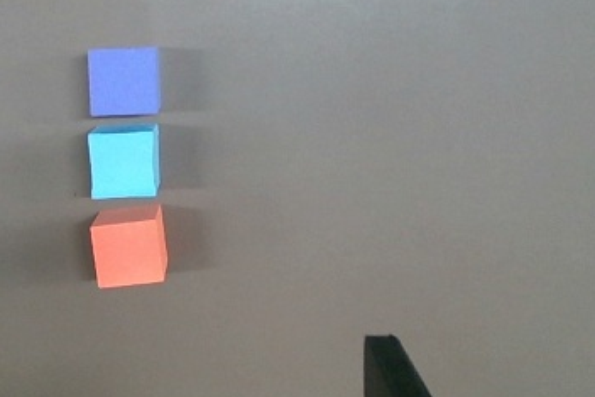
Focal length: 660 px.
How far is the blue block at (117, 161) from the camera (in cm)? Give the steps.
True size ≈ 6.2 cm
Opposite edges: (90, 162), (158, 160)
Size in the image = √((158 − 90)² + (162 − 160)²) = 68 px
Depth = focal length × true size ÷ size in the image = 660 × 6.2 ÷ 68 = 60.2 cm
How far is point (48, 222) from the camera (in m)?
0.666
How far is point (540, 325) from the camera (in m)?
0.680
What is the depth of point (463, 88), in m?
0.649
